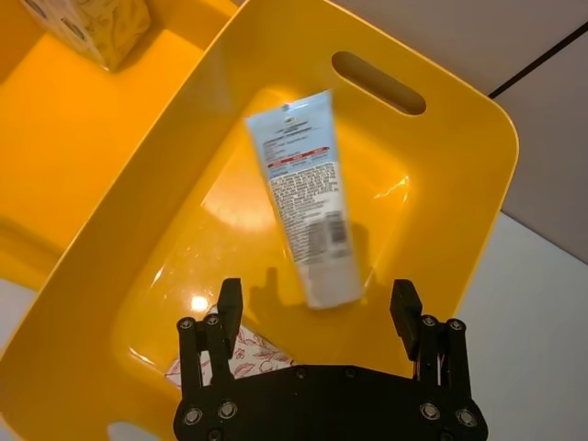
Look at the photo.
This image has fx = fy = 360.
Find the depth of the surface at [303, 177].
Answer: approx. 11.0 inches
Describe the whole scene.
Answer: A black gripper is held over a glossy yellow bin containing a pale blue and white tube and a white item with a red pattern, which is partly hidden by the gripper. Another yellow-orange container sits at the left, with a patterned package in it at the top left. Pale grey and white surfaces show around the bins.
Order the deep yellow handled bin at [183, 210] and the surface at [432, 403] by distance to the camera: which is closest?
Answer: the surface at [432, 403]
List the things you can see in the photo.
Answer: There is a pale blue and white tube, a white item with a red pattern, a patterned yellowish package, two yellow-orange containers and a black gripper.
